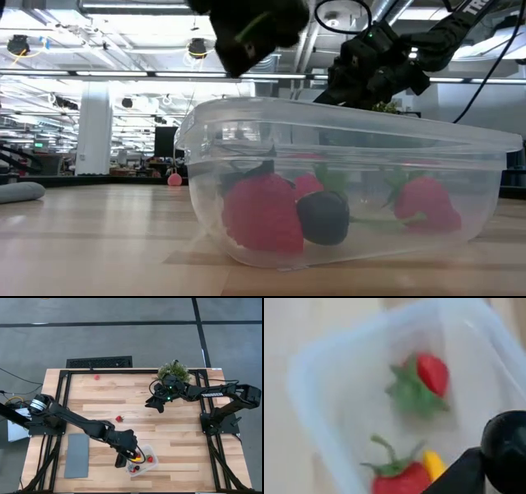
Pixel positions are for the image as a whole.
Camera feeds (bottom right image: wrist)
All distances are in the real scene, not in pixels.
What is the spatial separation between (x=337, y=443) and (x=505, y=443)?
159 millimetres

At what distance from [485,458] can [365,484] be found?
0.14 metres

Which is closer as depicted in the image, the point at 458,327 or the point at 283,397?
the point at 283,397

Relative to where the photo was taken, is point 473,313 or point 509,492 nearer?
point 509,492

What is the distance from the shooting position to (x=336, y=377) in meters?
0.25

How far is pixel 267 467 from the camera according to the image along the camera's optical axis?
0.23 m

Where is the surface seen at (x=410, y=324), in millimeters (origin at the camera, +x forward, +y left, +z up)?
(272, -13, 52)

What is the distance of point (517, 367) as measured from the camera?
0.866 feet

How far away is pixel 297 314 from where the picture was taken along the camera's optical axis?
0.27m

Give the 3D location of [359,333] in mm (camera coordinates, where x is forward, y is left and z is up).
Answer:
(266, 22, 43)

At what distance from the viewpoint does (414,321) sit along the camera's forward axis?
274 millimetres

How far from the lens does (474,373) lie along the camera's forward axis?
26.1 centimetres

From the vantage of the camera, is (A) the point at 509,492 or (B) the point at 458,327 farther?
(B) the point at 458,327

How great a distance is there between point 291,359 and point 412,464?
0.10 metres

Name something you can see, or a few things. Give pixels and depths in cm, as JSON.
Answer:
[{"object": "open tupperware", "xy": [351, 361], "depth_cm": 25.7}]

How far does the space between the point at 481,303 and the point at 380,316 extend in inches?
3.15

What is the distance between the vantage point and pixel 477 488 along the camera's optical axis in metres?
0.08

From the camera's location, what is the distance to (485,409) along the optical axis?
0.25 meters
